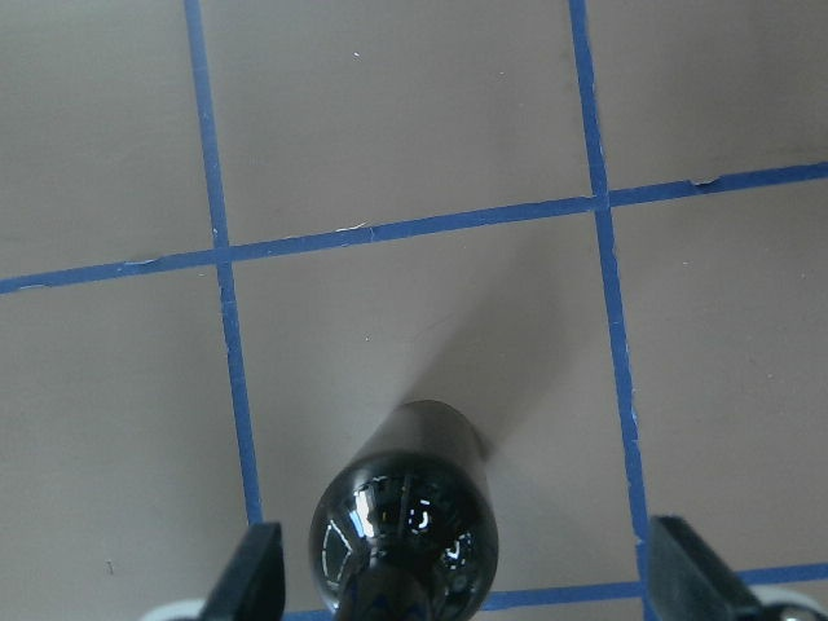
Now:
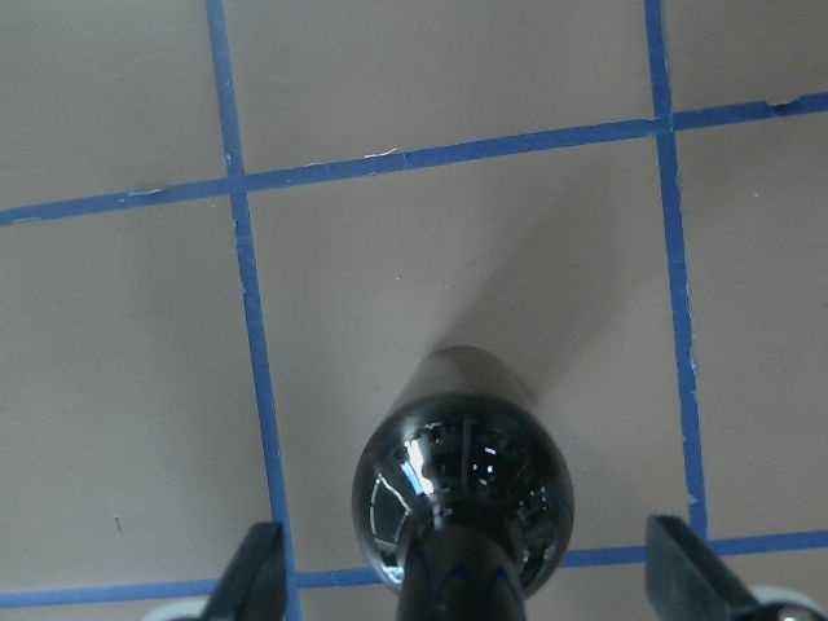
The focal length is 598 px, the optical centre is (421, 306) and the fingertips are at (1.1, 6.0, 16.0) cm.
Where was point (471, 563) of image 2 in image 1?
[392, 597]
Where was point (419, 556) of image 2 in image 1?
[352, 590]
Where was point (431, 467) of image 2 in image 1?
[374, 515]
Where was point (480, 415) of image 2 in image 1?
[420, 471]
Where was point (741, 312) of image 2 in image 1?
[676, 368]
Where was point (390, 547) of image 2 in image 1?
[337, 587]
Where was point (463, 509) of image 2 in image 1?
[396, 552]
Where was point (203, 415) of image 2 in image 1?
[190, 466]
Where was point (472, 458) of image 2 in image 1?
[409, 508]
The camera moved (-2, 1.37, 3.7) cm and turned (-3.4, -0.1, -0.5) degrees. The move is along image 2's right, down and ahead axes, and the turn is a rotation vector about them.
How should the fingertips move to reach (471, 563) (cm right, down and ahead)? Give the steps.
In image 1: (392, 597)
Lens distortion: small
Without the rotation = (392, 597) rotated by (3.4, 0.1, 0.5) degrees = (391, 554)
Shift in x = 391 − 471 = -80 px
Pixels from centre = 391 − 421 = -30 px
Depth = (focal length × move right − pixels from centre × move ahead) ÷ shift = (598 × (-2) − (-30) × 3.7) ÷ (-80) = (-1196 − (-111)) ÷ (-80) = -1085 ÷ (-80) = 13.6 cm
Right of the camera = (x − centre x) × depth ÷ focal length = (471 − 421) × 13.6 ÷ 598 = 1.1 cm
Down from the camera = (y − centre y) × depth ÷ focal length = (563 − 306) × 13.6 ÷ 598 = 5.8 cm
Offset = (right, down, depth) − fingertips = (1.1, 5.8, 13.6) − (1.1, 6.0, 16.0) = (0.0, -0.2, -2.4) cm
Would the fingertips close on that exact spot? yes
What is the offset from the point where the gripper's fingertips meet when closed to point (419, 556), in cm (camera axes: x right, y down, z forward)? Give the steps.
In image 1: (352, 590)
Lens distortion: small
Without the rotation = (352, 590) rotated by (3.4, 0.1, 0.5) degrees = (353, 547)
Shift in x = 353 − 419 = -66 px
Pixels from centre = 353 − 421 = -68 px
Depth = (focal length × move right − pixels from centre × move ahead) ÷ shift = (598 × (-2) − (-68) × 3.7) ÷ (-66) = (-1196 − (-251.6)) ÷ (-66) = -944.4 ÷ (-66) = 14.3 cm
Right of the camera = (x − centre x) × depth ÷ focal length = (419 − 421) × 14.3 ÷ 598 = 0.0 cm
Down from the camera = (y − centre y) × depth ÷ focal length = (556 − 306) × 14.3 ÷ 598 = 6.0 cm
Offset = (right, down, depth) − fingertips = (0.0, 6.0, 14.3) − (1.1, 6.0, 16.0) = (-1.1, 0.0, -1.7) cm
Would the fingertips close on that exact spot? yes
